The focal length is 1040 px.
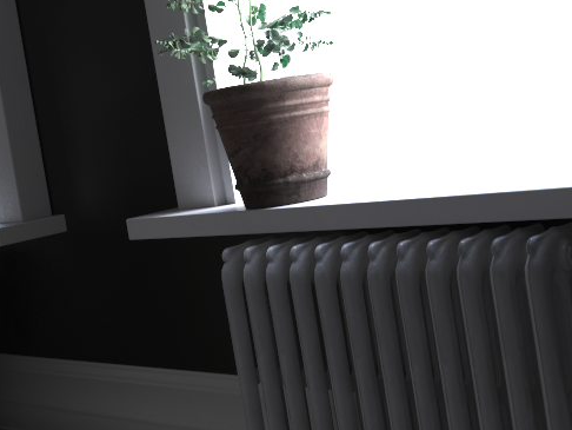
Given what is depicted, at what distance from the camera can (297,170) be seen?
9.31 feet

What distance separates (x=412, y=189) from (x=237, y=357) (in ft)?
2.21

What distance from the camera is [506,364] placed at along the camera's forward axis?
228cm

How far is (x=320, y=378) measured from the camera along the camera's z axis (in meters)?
2.72

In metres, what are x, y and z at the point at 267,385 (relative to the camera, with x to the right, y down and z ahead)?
(-0.05, 0.46, 2.84)

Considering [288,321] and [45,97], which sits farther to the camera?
[45,97]

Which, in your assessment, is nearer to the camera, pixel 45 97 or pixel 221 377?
pixel 221 377

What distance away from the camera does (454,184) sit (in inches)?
106

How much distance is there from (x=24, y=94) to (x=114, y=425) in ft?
4.32

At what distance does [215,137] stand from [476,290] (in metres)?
1.18

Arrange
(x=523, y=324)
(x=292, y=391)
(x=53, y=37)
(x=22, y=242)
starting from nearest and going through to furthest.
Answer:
(x=523, y=324), (x=292, y=391), (x=53, y=37), (x=22, y=242)

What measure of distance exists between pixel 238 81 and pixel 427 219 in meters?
1.00

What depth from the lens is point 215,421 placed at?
359 centimetres

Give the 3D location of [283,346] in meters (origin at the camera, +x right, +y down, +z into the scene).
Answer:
(-0.01, 0.35, 2.77)

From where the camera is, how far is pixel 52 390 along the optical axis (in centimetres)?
428

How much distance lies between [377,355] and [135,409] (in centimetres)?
152

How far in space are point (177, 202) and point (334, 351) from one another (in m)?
1.11

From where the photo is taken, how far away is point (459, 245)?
233cm

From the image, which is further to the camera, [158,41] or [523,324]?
[158,41]

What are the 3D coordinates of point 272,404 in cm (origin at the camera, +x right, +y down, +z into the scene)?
(-4, 51, 285)

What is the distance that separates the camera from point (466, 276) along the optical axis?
2.32 metres

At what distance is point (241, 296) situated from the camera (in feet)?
9.48

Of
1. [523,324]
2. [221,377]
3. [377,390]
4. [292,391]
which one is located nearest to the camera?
[523,324]
